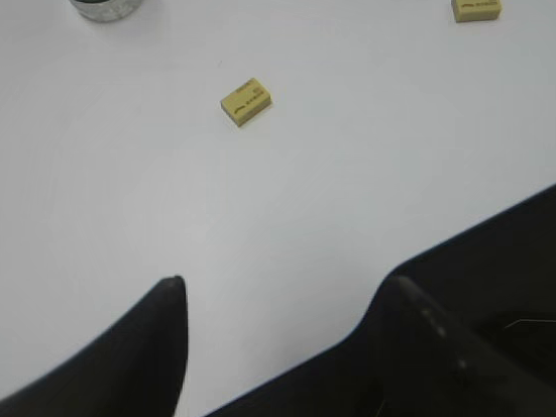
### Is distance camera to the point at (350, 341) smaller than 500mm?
Yes.

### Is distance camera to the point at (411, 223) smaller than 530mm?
Yes.

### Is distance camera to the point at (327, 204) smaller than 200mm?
No.

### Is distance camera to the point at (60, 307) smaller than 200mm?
No.

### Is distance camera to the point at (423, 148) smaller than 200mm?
No.

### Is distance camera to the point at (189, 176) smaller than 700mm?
Yes.

